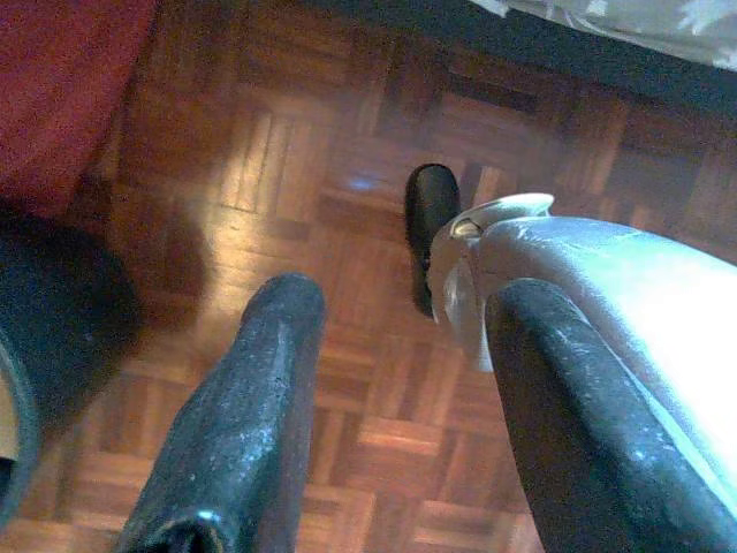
Depth estimate for the parquet floor located at x=289, y=173, please. In inches, please. Tell me briefly. Answer: It's about 23.3 inches away.
Distance between the spot at x=343, y=399 and the parquet floor located at x=289, y=173 please
In inches, please. Tell me briefly. Answer: They're about 13.0 inches apart.
Work out whether the spot at x=378, y=254 or the spot at x=241, y=394 is the more distant one. Tell me briefly. Answer: The spot at x=378, y=254, by depth.
Guess how far the spot at x=694, y=174 is from the lens. In inches, please. Tell me briefly. Answer: It's about 24.6 inches away.
how far away is the spot at x=343, y=399 from the camera in this shot
In inches, please. Tell me briefly. Answer: Depth: 26.5 inches.
Determine the distance from the spot at x=590, y=99 to the spot at x=694, y=174. In inches, please. Tell me briefly. Answer: Close to 7.4 inches.
Guess how far the spot at x=590, y=99 is from the lens. In inches, please. Tell me briefly. Answer: Depth: 23.3 inches.
